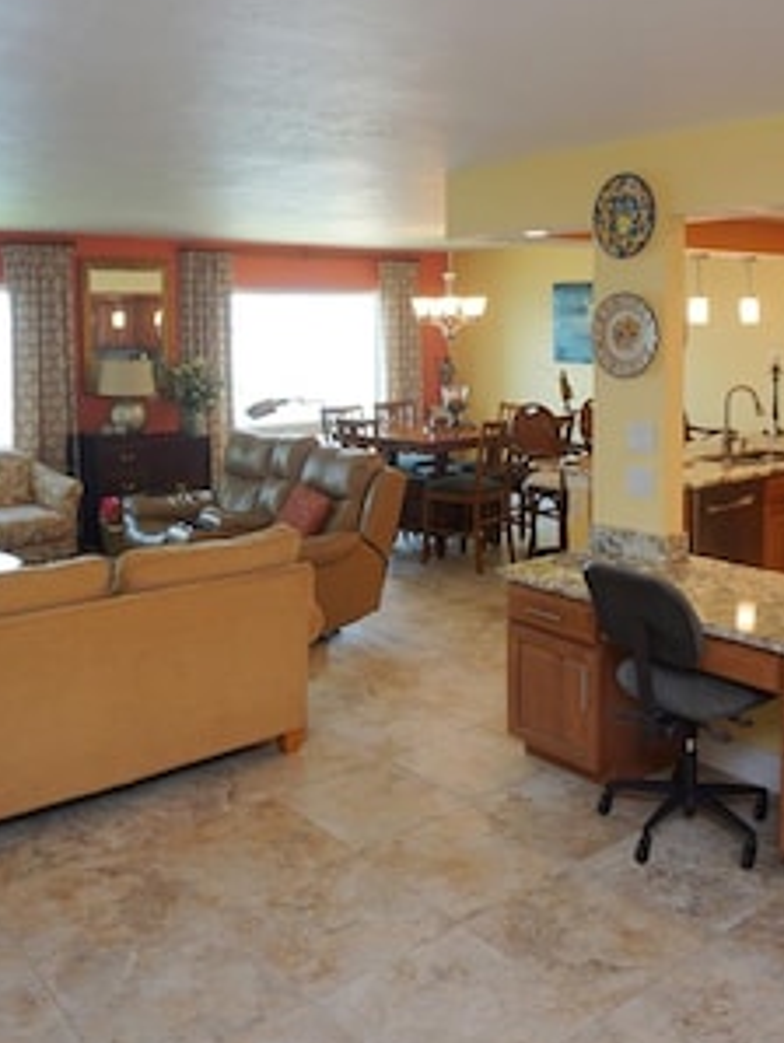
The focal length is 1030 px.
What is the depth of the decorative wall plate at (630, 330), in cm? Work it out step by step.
Endpoints: (626, 290), (626, 380)
Real size ≈ 35.9 cm
Apparent size = 380 - 290 = 90 px
Depth = focal length × real size / apparent size = 1030 × 35.9 / 90 = 410.9 cm
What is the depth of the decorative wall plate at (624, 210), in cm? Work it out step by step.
Endpoints: (624, 171), (624, 260)
Real size ≈ 35.5 cm
Apparent size = 260 - 171 = 89 px
Depth = focal length × real size / apparent size = 1030 × 35.5 / 89 = 410.8 cm
